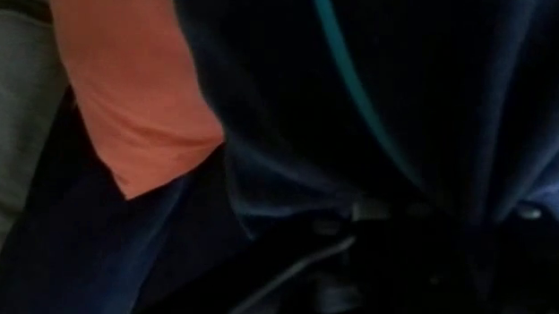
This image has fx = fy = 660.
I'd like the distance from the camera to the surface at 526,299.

108 mm

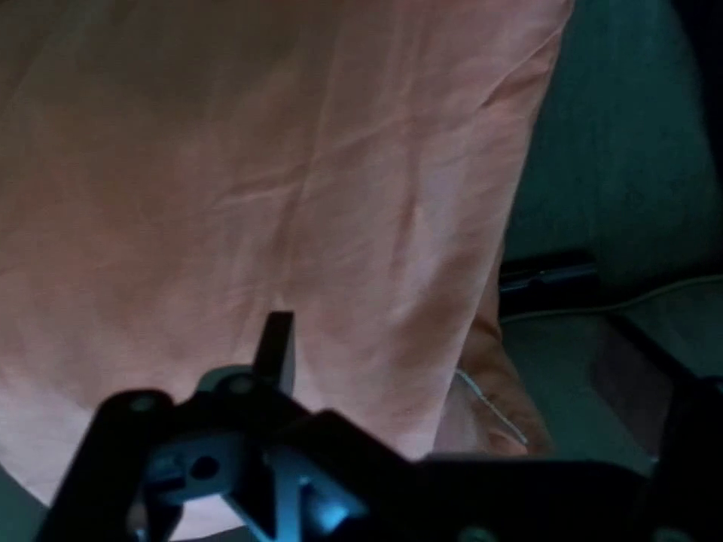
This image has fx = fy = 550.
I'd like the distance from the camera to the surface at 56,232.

216 mm

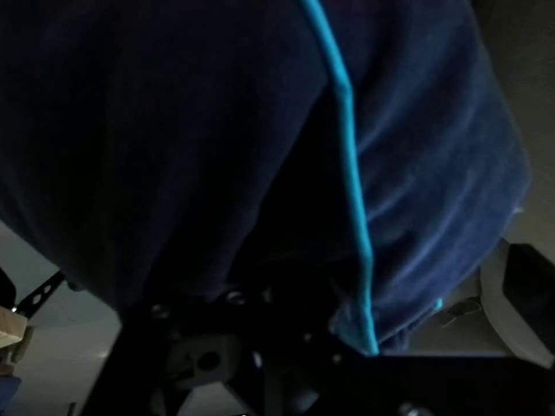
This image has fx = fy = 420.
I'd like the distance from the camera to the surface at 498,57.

522 mm

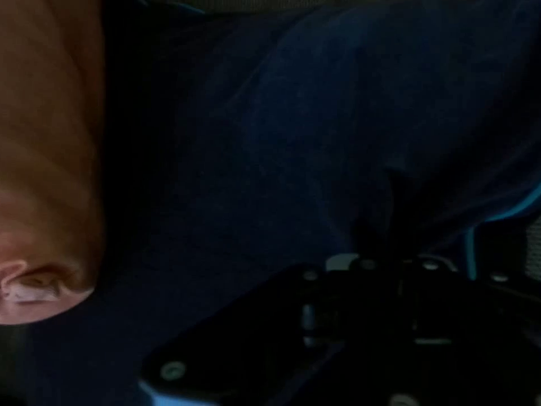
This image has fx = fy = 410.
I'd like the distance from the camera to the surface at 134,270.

228 mm

